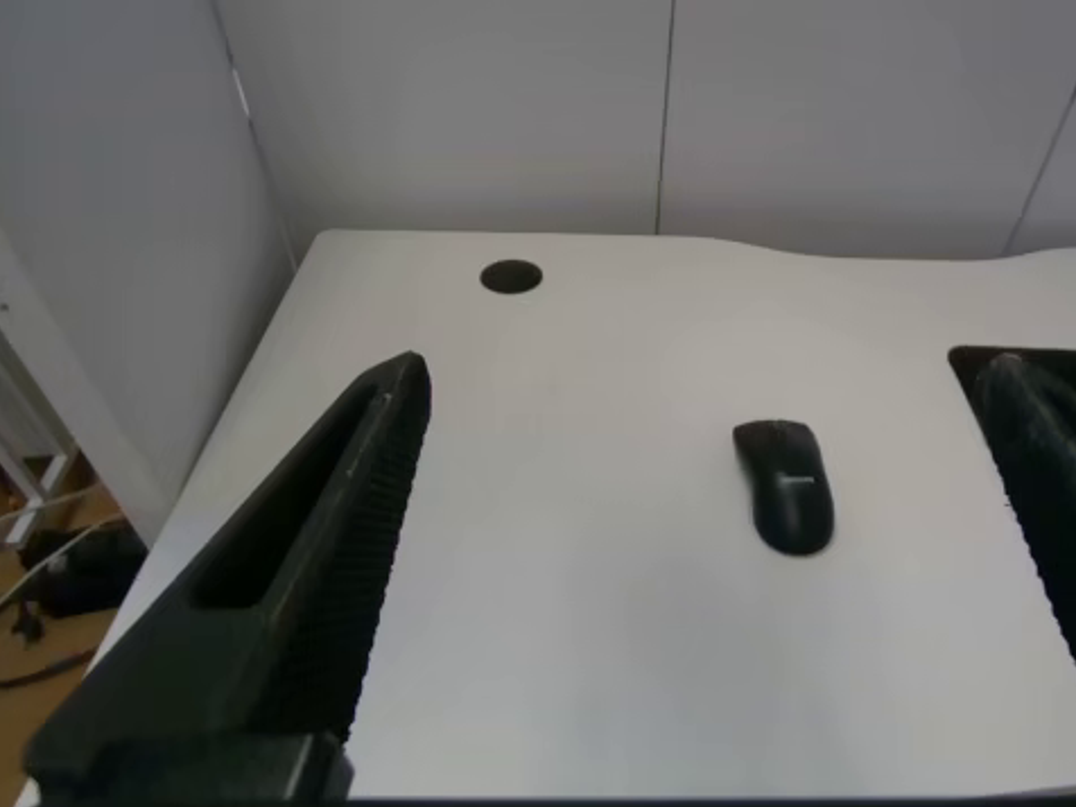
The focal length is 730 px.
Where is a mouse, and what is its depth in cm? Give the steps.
Position in the image: (778, 448)
Edges: (771, 421), (804, 555)
Size in the image = sqrt((804 - 771)^2 + (555 - 421)^2) = 138 px
Real size: about 10.0 cm
Depth = focal length * real size / size in the image = 730 * 10.0 / 138 = 52.9 cm
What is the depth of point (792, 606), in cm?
45.4
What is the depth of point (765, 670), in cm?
42.2
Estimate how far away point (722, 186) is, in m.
0.78
